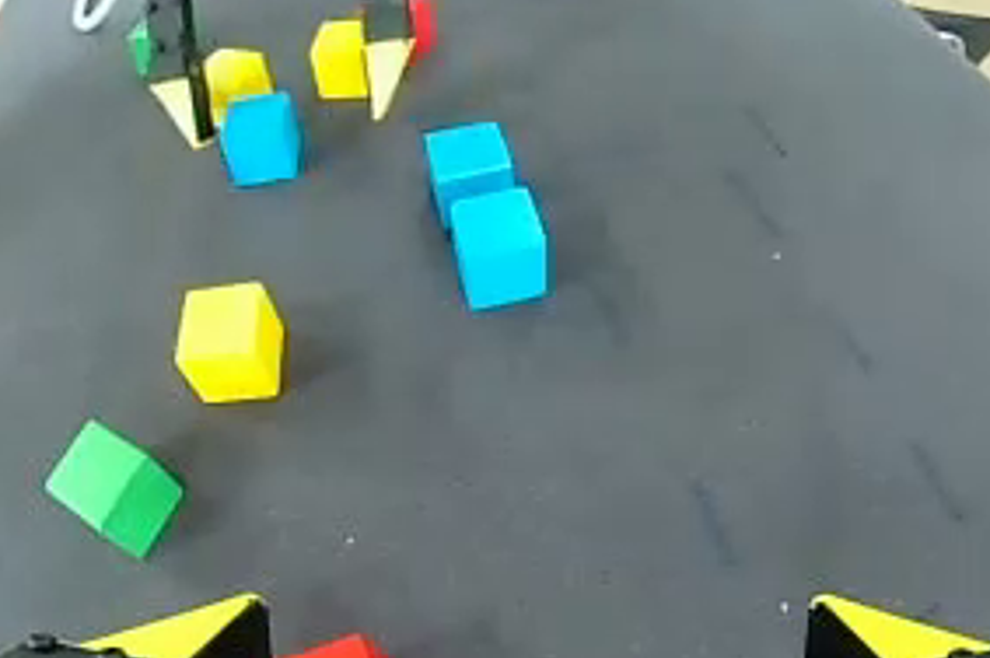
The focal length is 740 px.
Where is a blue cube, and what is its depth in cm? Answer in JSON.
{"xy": [498, 236], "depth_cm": 25.8}
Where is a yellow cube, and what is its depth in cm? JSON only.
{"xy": [229, 337], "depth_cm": 23.1}
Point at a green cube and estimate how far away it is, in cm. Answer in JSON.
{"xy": [103, 481], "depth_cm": 19.8}
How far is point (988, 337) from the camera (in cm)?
27.3
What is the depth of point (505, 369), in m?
0.262
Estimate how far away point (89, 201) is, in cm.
31.5
